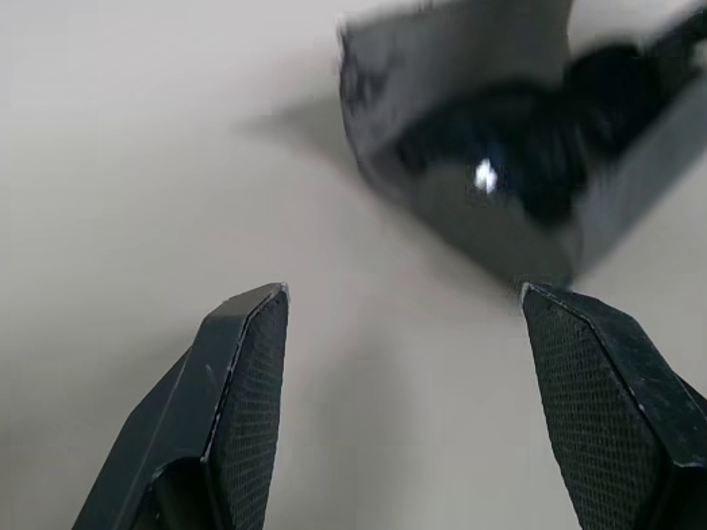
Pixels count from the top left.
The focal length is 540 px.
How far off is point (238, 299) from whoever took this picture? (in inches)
3 inches
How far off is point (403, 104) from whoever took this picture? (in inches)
7 inches
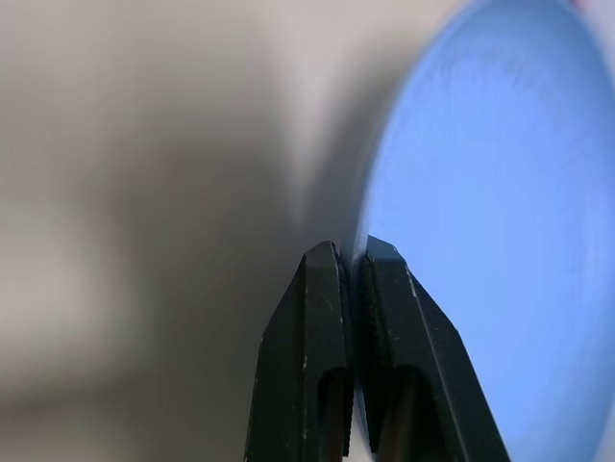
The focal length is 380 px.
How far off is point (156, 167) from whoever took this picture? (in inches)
4 inches
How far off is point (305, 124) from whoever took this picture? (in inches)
5 inches
